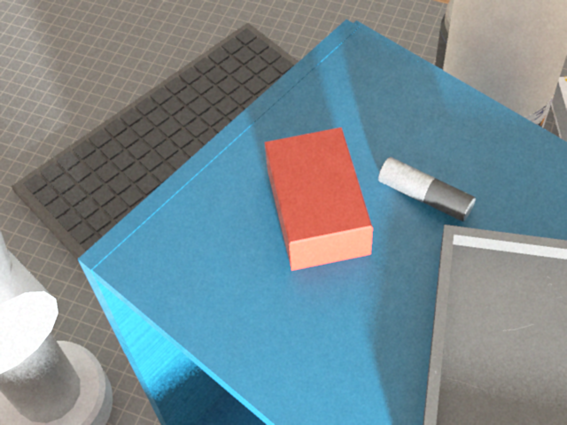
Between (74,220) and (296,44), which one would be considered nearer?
(74,220)

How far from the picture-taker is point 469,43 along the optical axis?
0.62m

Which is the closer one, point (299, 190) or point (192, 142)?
point (299, 190)

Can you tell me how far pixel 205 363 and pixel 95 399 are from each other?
299 mm

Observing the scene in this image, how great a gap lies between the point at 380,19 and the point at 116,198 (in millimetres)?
349

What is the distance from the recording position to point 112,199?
815mm

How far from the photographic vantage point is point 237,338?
0.43m

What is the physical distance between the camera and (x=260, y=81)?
88.0 centimetres

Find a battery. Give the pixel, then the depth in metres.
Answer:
(426, 189), 0.452 metres

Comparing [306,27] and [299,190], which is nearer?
[299,190]

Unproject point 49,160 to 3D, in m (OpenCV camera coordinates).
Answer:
(-0.226, -0.050, 0.843)

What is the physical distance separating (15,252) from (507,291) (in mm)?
518

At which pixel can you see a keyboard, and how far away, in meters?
(150, 139), 0.847 meters

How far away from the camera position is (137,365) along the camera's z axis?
21.91 inches

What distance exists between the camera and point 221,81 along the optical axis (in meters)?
0.89

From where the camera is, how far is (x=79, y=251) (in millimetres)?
786

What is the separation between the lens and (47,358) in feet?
2.02

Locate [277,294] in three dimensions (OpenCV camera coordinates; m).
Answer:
(-0.003, 0.041, 0.438)

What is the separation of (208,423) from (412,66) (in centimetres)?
34.2
